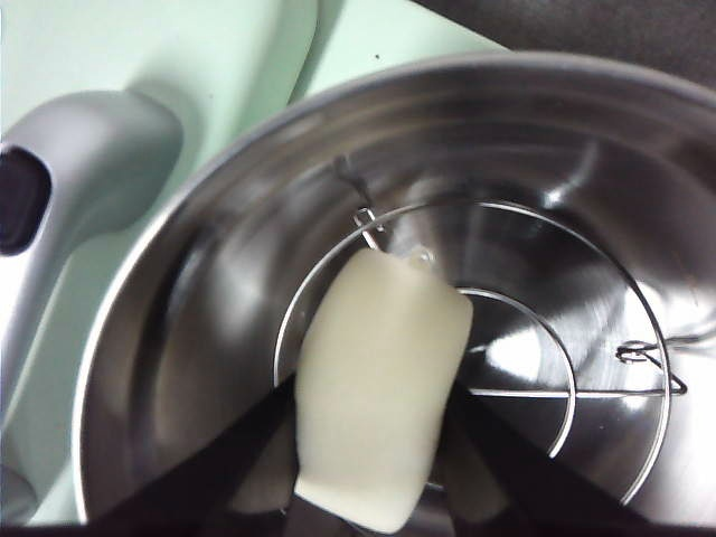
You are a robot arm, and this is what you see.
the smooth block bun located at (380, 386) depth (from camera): 96 mm
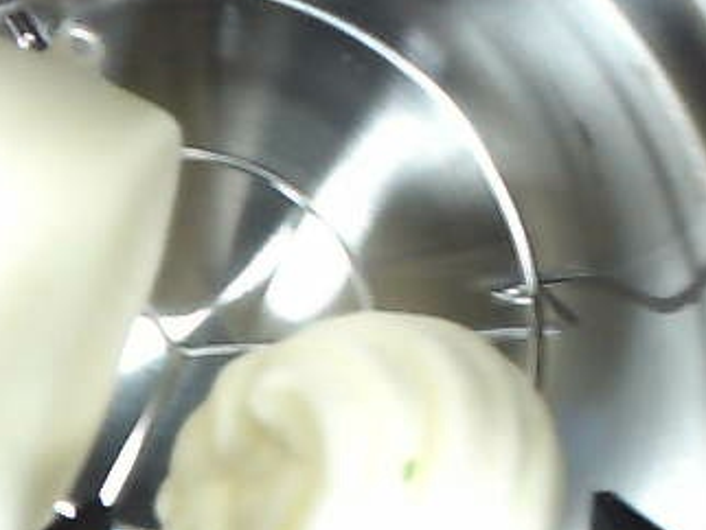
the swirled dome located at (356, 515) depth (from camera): 114 mm
